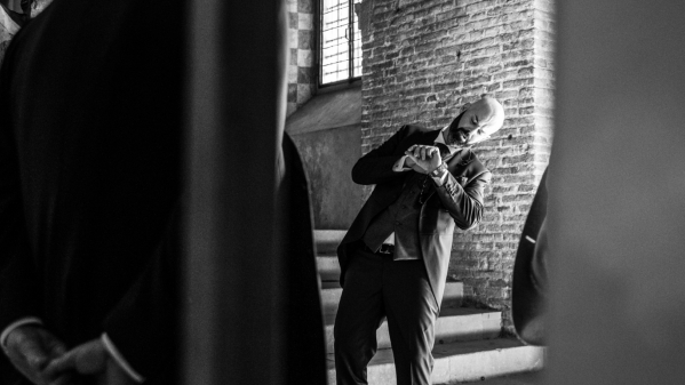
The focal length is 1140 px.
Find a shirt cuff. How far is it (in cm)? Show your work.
Pixel: (120, 359)
Edge pixels: (101, 336), (140, 383)
Size in pixels = sqrt((140 - 101)^2 + (383 - 336)^2) = 61 px
Physical size: about 12.6 cm
Distance = focal length * physical size / size in pixels = 1140 * 12.6 / 61 = 235.5 cm
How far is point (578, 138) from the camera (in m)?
1.812
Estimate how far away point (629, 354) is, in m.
1.796
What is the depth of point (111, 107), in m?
2.564
